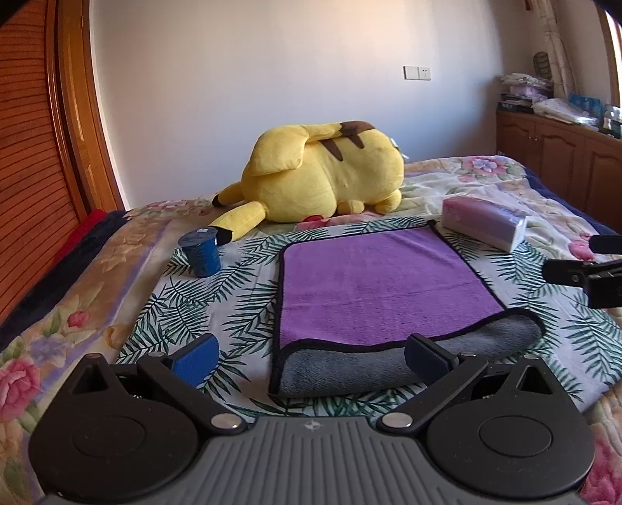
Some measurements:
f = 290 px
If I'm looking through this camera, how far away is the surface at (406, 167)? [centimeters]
86.5 cm
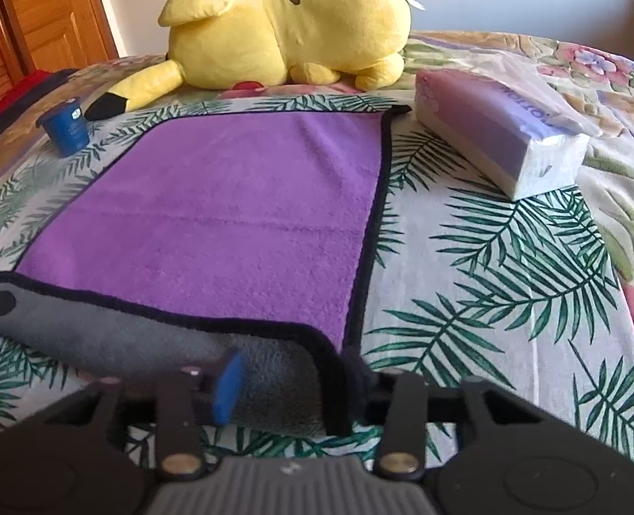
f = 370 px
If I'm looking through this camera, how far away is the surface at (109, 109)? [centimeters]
45.7 cm
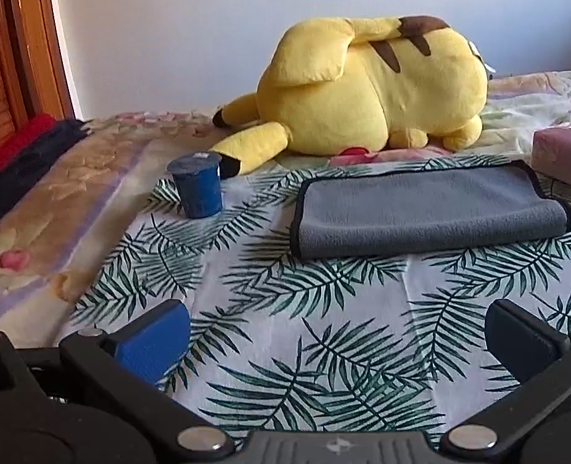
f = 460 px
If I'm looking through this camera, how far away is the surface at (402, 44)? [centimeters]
67.0 cm
